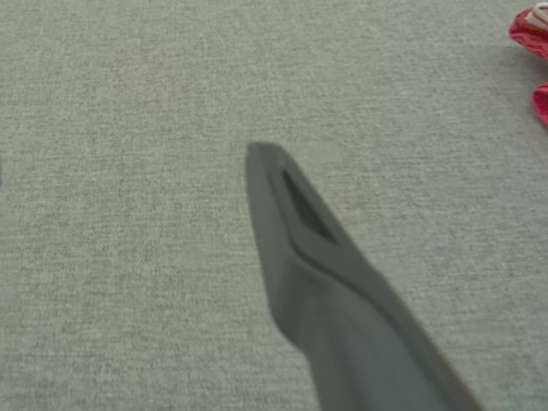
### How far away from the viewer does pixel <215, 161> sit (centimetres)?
~24 centimeters

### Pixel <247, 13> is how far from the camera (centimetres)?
~31 centimeters

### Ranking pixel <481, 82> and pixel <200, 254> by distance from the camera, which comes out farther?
Pixel <481, 82>

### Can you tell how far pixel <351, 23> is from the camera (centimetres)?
~31 centimeters

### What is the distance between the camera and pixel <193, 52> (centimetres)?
~28 centimeters

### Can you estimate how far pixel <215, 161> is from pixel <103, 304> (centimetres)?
~7 centimeters

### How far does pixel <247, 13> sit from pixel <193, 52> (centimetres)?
~4 centimeters

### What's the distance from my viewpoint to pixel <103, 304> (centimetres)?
~19 centimeters

